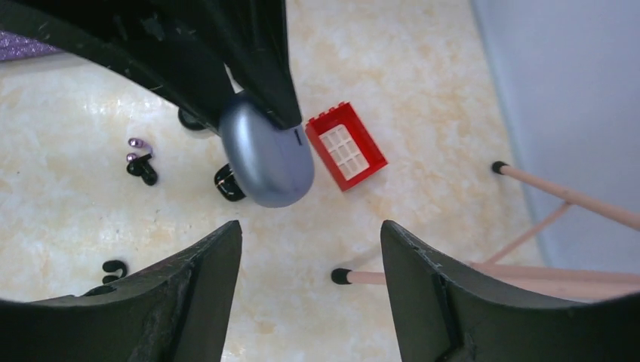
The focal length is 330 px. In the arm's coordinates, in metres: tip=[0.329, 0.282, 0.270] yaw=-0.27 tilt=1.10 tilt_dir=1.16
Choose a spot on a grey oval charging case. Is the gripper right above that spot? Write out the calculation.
Grey oval charging case: at (267, 151)
Spot straight below the gripper: (255, 242)
Error right in the image ≈ -0.020 m, after correcting for the viewing angle (in raw pixels, the point is right of the landing spot)
Error up in the image ≈ 0.038 m
Image right, in the arm's axes = (cos(yaw), sin(yaw)) = (cos(-0.27), sin(-0.27)) = (0.964, -0.267)
Image up, in the arm's axes = (-sin(yaw), cos(yaw)) = (0.267, 0.964)
Move = error right · image right + error up · image up = -0.020 · (0.964, -0.267) + 0.038 · (0.267, 0.964) = (-0.009, 0.042) m
New position = tip + move = (0.329, 0.282) + (-0.009, 0.042) = (0.320, 0.324) m
Distance to move = √((-0.009)² + 0.042²) = 0.043 m
Lined up (within 0.02 m)? 0.043 ≥ 0.02, so no
